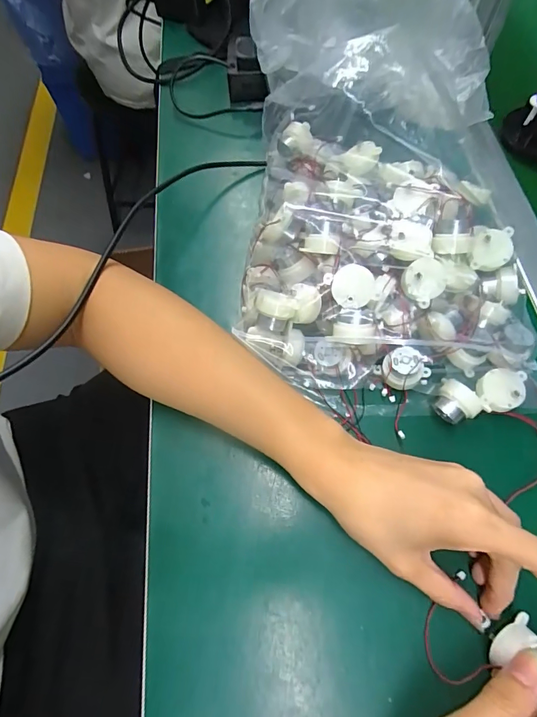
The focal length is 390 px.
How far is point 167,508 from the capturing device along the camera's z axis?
0.983 feet

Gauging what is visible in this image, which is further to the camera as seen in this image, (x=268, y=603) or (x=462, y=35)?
(x=462, y=35)

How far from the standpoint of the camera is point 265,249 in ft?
1.180

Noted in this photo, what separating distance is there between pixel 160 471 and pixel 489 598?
9.48 inches

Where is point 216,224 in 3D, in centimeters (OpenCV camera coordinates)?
(-5.4, -14.0, 41.1)

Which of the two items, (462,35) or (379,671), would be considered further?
(462,35)

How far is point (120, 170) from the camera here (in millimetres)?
1341

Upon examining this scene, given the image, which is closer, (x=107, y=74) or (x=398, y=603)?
(x=398, y=603)

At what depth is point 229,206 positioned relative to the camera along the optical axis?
0.422 metres

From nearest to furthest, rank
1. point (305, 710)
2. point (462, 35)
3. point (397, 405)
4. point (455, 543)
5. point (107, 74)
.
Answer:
point (455, 543), point (305, 710), point (397, 405), point (462, 35), point (107, 74)

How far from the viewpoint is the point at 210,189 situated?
42.2cm

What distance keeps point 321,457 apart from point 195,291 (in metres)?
0.206

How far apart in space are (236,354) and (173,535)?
0.466 feet

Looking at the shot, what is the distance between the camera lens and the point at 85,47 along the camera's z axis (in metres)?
0.843

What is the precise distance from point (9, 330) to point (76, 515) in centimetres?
27.6

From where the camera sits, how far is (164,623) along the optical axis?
27.1 centimetres

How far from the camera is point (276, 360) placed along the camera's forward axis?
0.310 metres

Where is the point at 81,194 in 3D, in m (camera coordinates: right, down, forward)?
(-0.782, -0.687, 1.652)

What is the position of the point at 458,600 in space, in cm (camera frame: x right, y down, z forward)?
(12.0, 15.2, 24.8)

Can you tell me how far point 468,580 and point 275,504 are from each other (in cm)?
13.9

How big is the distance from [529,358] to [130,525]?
1.452 ft

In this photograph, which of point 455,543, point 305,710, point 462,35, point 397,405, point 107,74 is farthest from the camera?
point 107,74

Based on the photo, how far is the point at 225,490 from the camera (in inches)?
11.87
